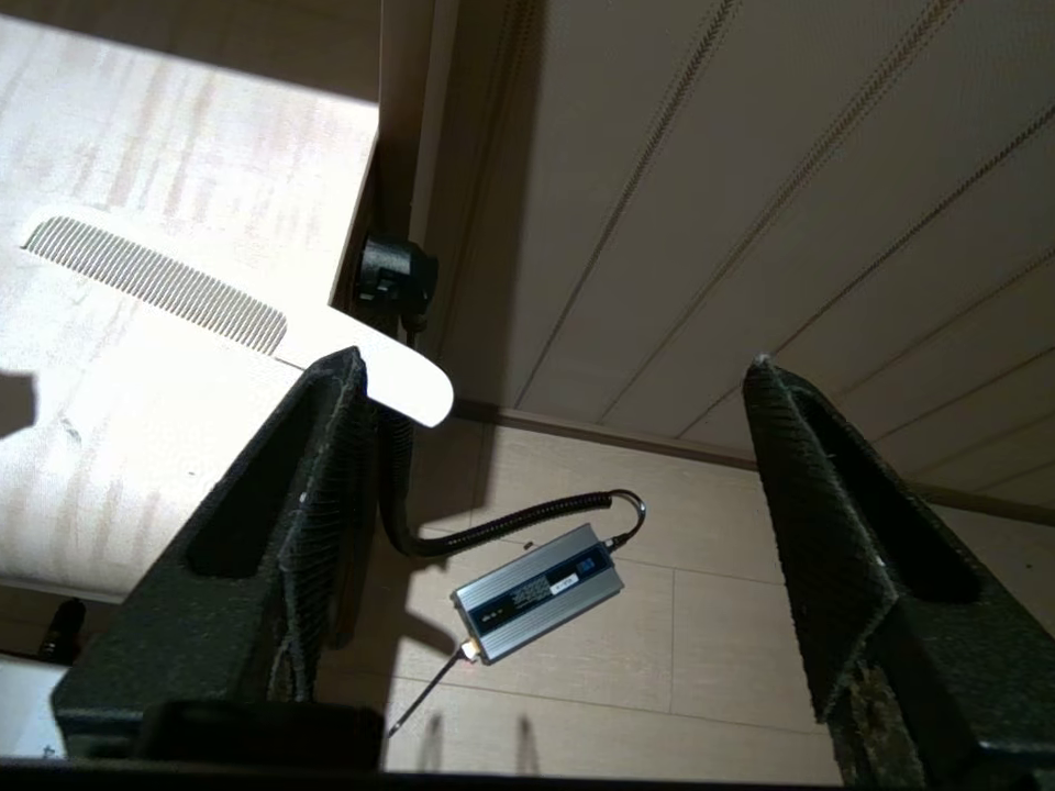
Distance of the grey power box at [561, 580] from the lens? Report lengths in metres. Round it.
About 1.09 m from the camera.
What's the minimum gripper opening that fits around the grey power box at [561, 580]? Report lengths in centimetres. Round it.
Maybe 12 cm.
